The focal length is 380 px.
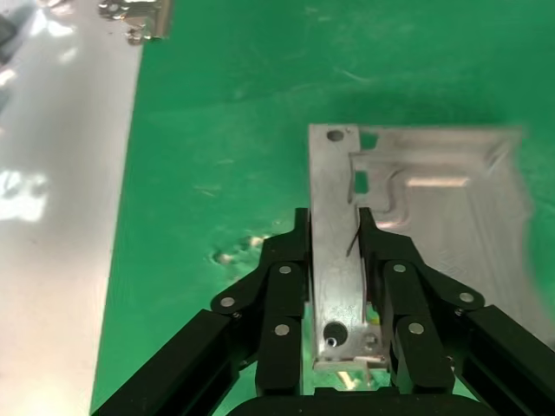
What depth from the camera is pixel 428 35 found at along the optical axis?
0.781 feet

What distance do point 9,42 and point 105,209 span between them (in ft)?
1.135

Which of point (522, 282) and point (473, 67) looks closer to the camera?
point (522, 282)

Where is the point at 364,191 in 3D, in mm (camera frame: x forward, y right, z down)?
(214, 50, -10)

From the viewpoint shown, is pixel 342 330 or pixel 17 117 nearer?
pixel 342 330

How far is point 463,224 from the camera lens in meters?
0.196

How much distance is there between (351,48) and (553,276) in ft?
0.604

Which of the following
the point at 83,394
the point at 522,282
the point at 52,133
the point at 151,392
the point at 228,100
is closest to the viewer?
the point at 151,392

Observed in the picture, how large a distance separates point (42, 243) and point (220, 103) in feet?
0.956

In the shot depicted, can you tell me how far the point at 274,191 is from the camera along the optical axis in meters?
0.239

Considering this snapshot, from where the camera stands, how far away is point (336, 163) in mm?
164

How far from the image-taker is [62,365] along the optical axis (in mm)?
377

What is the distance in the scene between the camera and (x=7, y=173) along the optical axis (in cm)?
48.3

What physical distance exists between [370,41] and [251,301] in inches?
8.25

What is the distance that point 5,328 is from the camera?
1.350ft

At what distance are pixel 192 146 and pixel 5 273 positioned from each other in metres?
0.312

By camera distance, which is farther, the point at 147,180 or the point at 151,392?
the point at 147,180

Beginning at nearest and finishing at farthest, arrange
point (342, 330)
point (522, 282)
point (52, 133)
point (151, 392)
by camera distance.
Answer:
point (151, 392), point (342, 330), point (522, 282), point (52, 133)

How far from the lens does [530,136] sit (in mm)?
200

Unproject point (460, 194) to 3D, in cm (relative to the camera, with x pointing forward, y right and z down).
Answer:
(20.1, 10.2, -0.8)

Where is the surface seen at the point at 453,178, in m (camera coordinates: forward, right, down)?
(0.205, 0.099, -0.016)

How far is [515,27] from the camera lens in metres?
0.222

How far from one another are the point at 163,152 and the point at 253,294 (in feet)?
0.619
